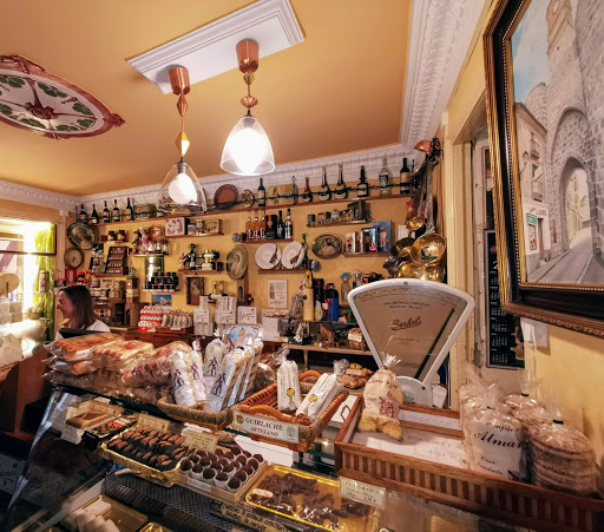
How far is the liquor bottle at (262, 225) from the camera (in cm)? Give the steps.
Edge pixels: (262, 210), (262, 240)
Actual span ≈ 39.1 cm
Span in pixels = 240 - 210 = 30 px
Focal length ≈ 300 px
Distance = focal length * actual span / span in pixels = 300 * 39.1 / 30 = 391.0 cm
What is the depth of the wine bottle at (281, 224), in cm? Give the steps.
Edge pixels: (281, 210), (280, 239)
Actual span ≈ 37.6 cm
Span in pixels = sqrt((281 - 280)^2 + (239 - 210)^2) = 29 px
Distance = focal length * actual span / span in pixels = 300 * 37.6 / 29 = 389.0 cm
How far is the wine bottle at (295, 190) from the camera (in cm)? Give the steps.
Edge pixels: (294, 175), (296, 205)
Actual span ≈ 38.1 cm
Span in pixels = sqrt((296 - 294)^2 + (205 - 175)^2) = 30 px
Distance = focal length * actual span / span in pixels = 300 * 38.1 / 30 = 381.0 cm
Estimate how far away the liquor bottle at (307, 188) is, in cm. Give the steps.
Edge pixels: (305, 177), (310, 202)
Actual span ≈ 32.6 cm
Span in pixels = sqrt((310 - 305)^2 + (202 - 177)^2) = 25 px
Distance = focal length * actual span / span in pixels = 300 * 32.6 / 25 = 391.2 cm
